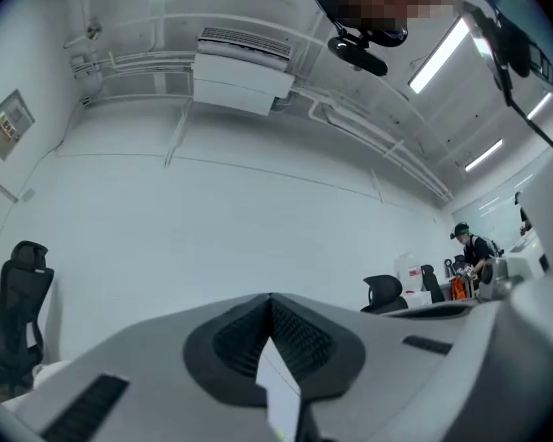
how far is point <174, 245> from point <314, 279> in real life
A straight line from point <314, 279> to point <174, 245> would be 101 centimeters long.
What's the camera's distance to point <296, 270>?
Point <296, 270> has a depth from the camera of 106 centimeters.
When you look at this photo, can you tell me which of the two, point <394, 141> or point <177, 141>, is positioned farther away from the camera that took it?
Depth comparison of point <394, 141> and point <177, 141>: the farther is point <394, 141>.
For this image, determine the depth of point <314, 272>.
The range from the camera to point <314, 272> is 110 centimeters.
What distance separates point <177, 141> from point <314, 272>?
The distance of point <177, 141> from point <314, 272> is about 164 centimeters.
